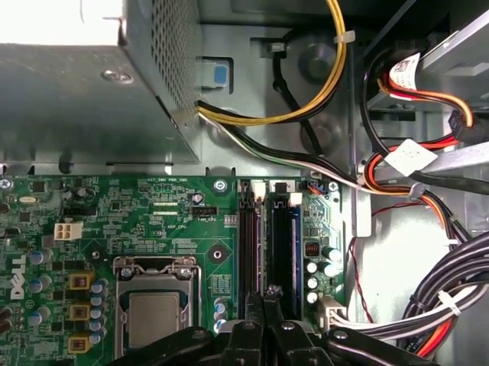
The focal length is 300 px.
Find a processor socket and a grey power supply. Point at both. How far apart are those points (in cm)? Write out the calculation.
Processor socket: at (157, 316), depth ~ 18.0 cm
Grey power supply: at (85, 98), depth ~ 7.8 cm
Offset in the image plane ~ 10.1 cm
Depth offset = 18.0 - 7.8 = 10.2 cm
Distance = sqrt(offset in the image plane**2 + depth offset**2) = sqrt(10.1**2 + 10.2**2) = 14.4 cm
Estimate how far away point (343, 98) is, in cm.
21.1
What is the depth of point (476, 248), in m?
0.141
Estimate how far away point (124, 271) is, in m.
0.184
